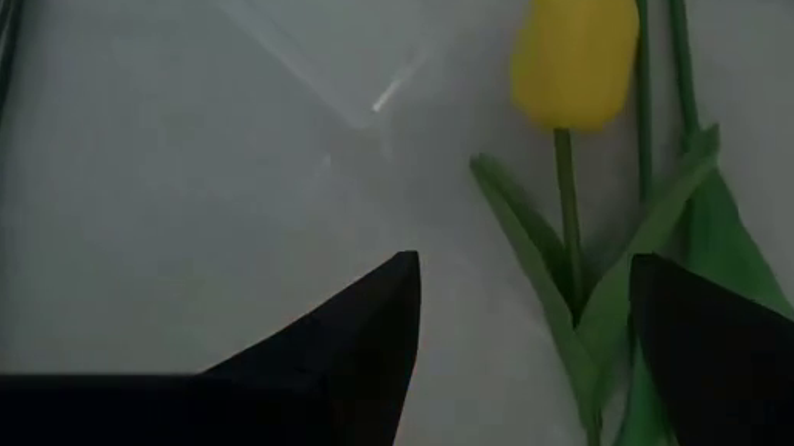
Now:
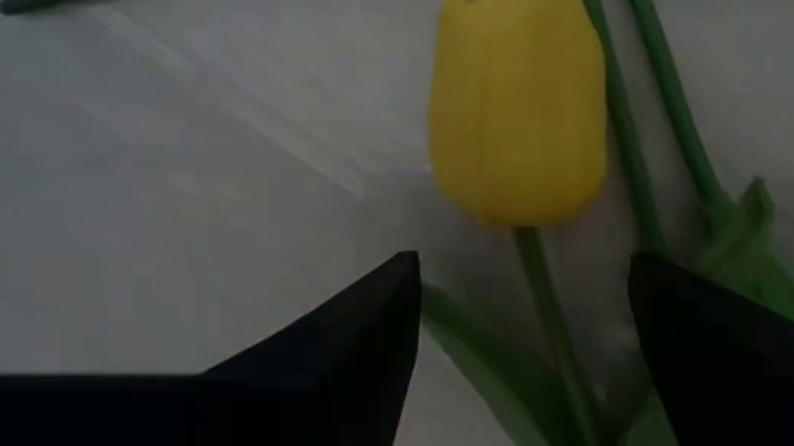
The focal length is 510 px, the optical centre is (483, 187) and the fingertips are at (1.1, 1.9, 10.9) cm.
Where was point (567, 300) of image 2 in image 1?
[583, 186]
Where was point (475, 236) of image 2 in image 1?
[522, 133]
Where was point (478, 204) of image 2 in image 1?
[532, 110]
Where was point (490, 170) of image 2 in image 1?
[547, 92]
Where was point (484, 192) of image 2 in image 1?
[539, 105]
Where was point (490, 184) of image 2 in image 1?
[545, 101]
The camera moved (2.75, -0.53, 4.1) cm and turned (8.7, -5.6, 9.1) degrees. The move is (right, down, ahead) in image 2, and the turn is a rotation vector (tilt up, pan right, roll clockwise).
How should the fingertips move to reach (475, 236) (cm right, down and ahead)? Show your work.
In image 1: (522, 133)
Lens distortion: small
With the camera's turn undone = (522, 133) rotated by (-8.7, 5.6, -9.1) degrees = (569, 201)
Shift in x = 569 − 475 = 94 px
Pixels from centre = 569 − 483 = 86 px
Depth = (focal length × move right − pixels from centre × move ahead) ÷ shift = (510 × 2.75 − 86 × 4.1) ÷ 94 = (1402.5 − 352.6) ÷ 94 = 1049.9 ÷ 94 = 11.2 cm
Right of the camera = (x − centre x) × depth ÷ focal length = (475 − 483) × 11.2 ÷ 510 = -0.2 cm
Down from the camera = (y − centre y) × depth ÷ focal length = (236 − 187) × 11.2 ÷ 510 = 1.1 cm
From the fingertips = (right, down, depth) − fingertips = (-0.2, 1.1, 11.2) − (1.1, 1.9, 10.9) = (-1.3, -0.8, 0.3) cm
Between the fingers? maybe
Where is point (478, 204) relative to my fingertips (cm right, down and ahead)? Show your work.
In image 1: (532, 110)
Lens distortion: small
With the camera's turn undone = (532, 110) rotated by (-8.7, 5.6, -9.1) degrees = (575, 177)
Shift in x = 575 − 478 = 97 px
Pixels from centre = 575 − 483 = 92 px
Depth = (focal length × move right − pixels from centre × move ahead) ÷ shift = (510 × 2.75 − 92 × 4.1) ÷ 97 = (1402.5 − 377.2) ÷ 97 = 1025.3 ÷ 97 = 10.6 cm
Right of the camera = (x − centre x) × depth ÷ focal length = (478 − 483) × 10.6 ÷ 510 = -0.1 cm
Down from the camera = (y − centre y) × depth ÷ focal length = (204 − 187) × 10.6 ÷ 510 = 0.4 cm
From the fingertips = (right, down, depth) − fingertips = (-0.1, 0.4, 10.6) − (1.1, 1.9, 10.9) = (-1.2, -1.5, -0.3) cm
Between the fingers? maybe
